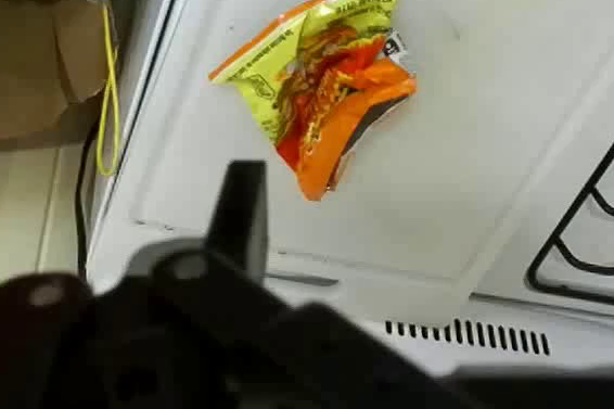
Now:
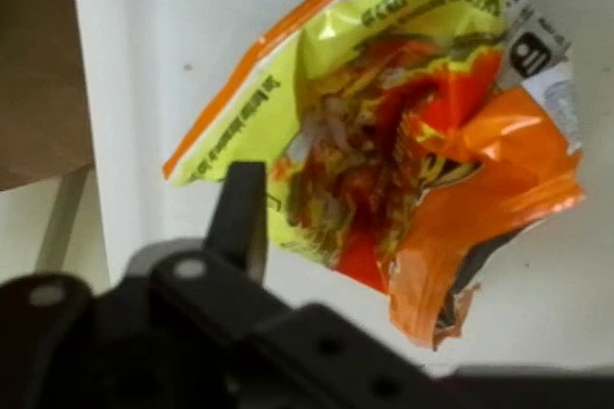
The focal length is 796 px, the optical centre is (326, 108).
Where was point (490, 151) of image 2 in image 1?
[374, 79]
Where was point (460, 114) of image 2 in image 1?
[363, 64]
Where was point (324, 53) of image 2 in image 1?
[313, 24]
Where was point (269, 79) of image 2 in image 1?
[288, 30]
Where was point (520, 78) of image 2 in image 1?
[386, 55]
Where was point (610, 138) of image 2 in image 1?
[413, 107]
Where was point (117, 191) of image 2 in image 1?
[162, 94]
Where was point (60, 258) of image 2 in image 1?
out of view
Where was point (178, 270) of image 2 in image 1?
on the gripper
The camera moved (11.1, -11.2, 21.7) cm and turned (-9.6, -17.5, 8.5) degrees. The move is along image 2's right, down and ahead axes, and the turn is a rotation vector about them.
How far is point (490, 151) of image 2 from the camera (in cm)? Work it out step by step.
Same point in image 1: (374, 79)
Lens distortion: small
With the camera's turn undone = (374, 79) rotated by (9.6, 17.5, -8.5) degrees = (618, -91)
Shift in y = -91 - 151 = -242 px
Pixels from centre = -91 - 108 = -199 px
Depth = (focal length * move down - pixels from centre * move ahead) / shift = (796 * (-11.2) - (-199) * 21.7) / (-242) = (-8915.2 - (-4318.3)) / (-242) = -4596.9 / (-242) = 19.0 cm
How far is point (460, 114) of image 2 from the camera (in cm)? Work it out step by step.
Same point in image 1: (363, 64)
Lens distortion: small
With the camera's turn undone = (363, 64) rotated by (9.6, 17.5, -8.5) degrees = (604, -105)
Shift in y = -105 - 114 = -219 px
Pixels from centre = -105 - 108 = -213 px
Depth = (focal length * move down - pixels from centre * move ahead) / shift = (796 * (-11.2) - (-213) * 21.7) / (-219) = (-8915.2 - (-4622.1)) / (-219) = -4293.1 / (-219) = 19.6 cm
